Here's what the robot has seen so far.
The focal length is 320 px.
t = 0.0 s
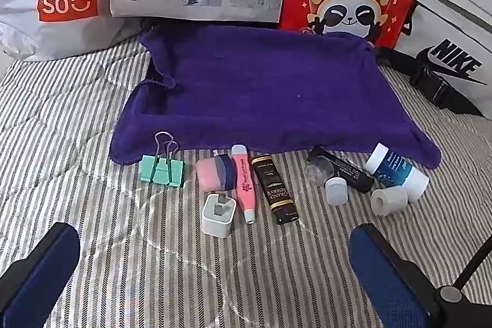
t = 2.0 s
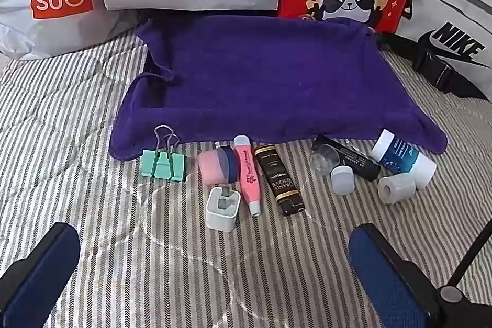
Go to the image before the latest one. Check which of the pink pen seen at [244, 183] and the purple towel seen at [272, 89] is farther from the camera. The purple towel
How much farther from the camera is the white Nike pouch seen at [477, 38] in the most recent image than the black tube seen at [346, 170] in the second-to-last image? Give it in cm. 5.6 cm
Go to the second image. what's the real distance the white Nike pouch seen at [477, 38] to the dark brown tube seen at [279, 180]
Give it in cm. Roughly 43.2 cm
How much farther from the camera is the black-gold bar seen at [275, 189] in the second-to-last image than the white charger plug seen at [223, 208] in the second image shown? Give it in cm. 4.7 cm
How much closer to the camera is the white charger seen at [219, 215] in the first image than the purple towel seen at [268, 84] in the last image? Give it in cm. 13.5 cm
